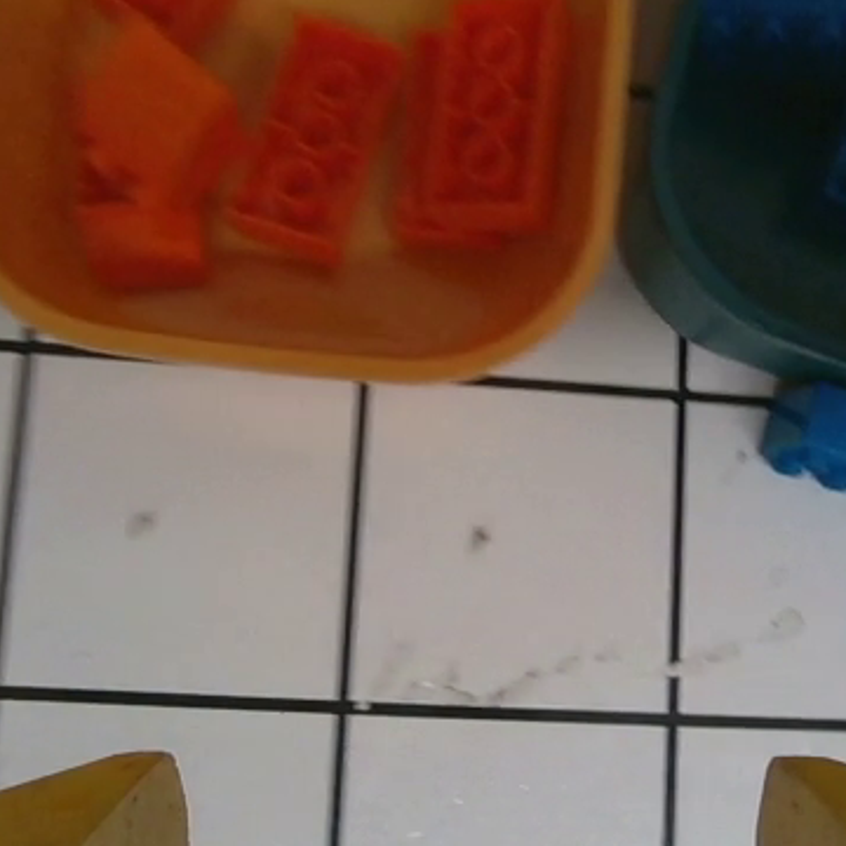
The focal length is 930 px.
Getting the TCP in line with the shallow orange rounded plastic tray at pixel (5, 245) takes 11 cm left and 2 cm up.
Along the gripper's pointing direction, the shallow orange rounded plastic tray at pixel (5, 245) lies ahead of the fingertips by 16 cm.
